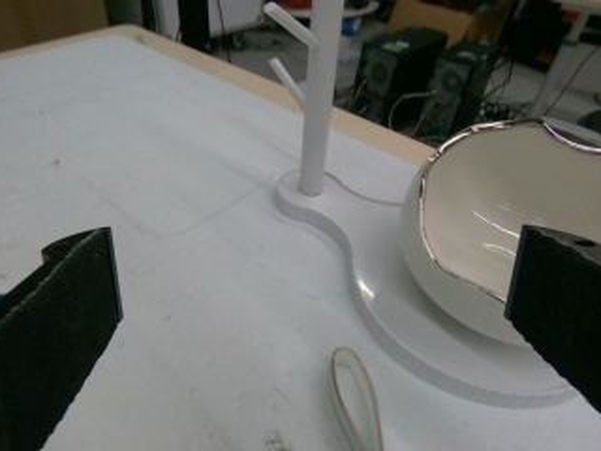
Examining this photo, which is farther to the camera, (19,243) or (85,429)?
(19,243)

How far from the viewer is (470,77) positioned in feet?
5.148

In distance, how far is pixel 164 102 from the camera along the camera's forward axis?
0.478 metres

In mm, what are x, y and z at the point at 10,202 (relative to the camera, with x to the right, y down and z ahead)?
(-248, -20, 327)

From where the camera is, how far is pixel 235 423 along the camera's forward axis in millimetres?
217

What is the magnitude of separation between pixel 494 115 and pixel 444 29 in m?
0.624

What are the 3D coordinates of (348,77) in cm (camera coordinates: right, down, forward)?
(20.3, -63.7, 178.3)

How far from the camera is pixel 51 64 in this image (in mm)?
542

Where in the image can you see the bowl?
(528, 217)

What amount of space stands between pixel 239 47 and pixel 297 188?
2292 millimetres

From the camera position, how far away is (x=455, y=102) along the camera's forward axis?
1.615 m

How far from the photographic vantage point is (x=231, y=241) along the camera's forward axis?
31.8cm

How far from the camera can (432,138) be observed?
5.562ft

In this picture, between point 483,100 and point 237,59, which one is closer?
point 483,100

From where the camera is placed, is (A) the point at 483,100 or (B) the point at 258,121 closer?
(B) the point at 258,121

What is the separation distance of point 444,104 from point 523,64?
937 mm

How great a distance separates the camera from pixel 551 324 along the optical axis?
0.087 metres

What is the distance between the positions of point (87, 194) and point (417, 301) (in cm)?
28.3
